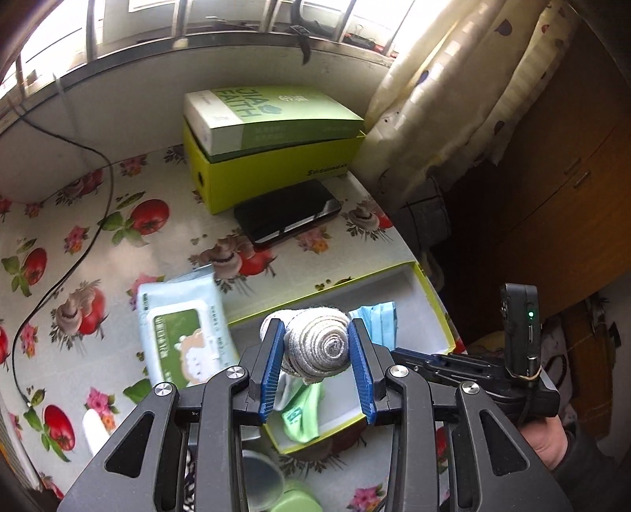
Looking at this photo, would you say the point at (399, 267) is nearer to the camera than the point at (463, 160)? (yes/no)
Yes.
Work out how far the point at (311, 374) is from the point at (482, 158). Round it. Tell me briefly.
Approximately 94 cm.
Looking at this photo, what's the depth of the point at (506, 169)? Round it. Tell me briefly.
63 cm, roughly.
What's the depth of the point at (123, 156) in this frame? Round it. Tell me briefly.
Its depth is about 31 cm.
